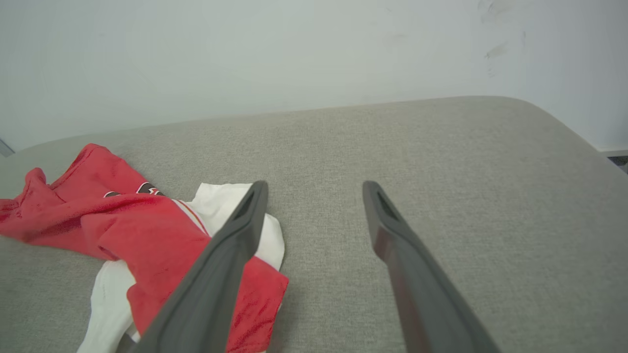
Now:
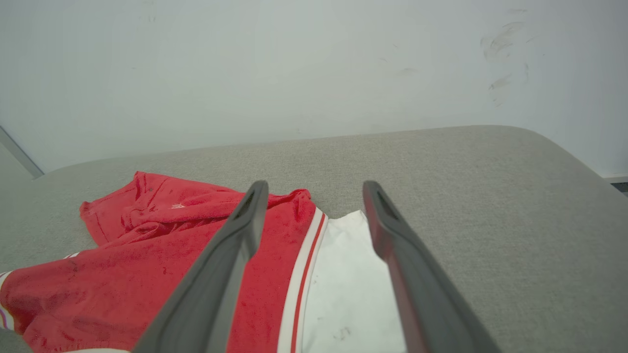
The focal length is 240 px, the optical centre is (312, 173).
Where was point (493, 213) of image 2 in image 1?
[487, 186]
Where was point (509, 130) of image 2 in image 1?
[503, 100]
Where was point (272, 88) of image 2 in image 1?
[254, 56]
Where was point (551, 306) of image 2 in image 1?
[545, 282]
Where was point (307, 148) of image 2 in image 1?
[292, 120]
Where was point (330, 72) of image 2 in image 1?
[317, 37]
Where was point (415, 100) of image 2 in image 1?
[407, 70]
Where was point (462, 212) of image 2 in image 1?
[455, 185]
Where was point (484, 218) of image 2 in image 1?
[478, 191]
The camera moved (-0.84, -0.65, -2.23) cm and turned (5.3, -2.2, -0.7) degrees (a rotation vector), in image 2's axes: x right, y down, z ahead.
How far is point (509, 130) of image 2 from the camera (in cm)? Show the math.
Same point in image 1: (503, 100)
Lens distortion: small
With the camera's turn undone = (503, 100) rotated by (-5.3, 2.2, 0.7) degrees = (515, 124)
Parallax in x = 515 − 509 = 6 px, too small to triangulate
Depth by eye ≈ 41.9 cm
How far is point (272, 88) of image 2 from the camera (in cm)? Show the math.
Same point in image 1: (254, 56)
Lens distortion: small
With the camera's turn undone = (254, 56) rotated by (-5.3, 2.2, 0.7) degrees = (267, 83)
Parallax in x = 267 − 272 = -5 px, too small to triangulate
Depth by eye ≈ 58.0 cm
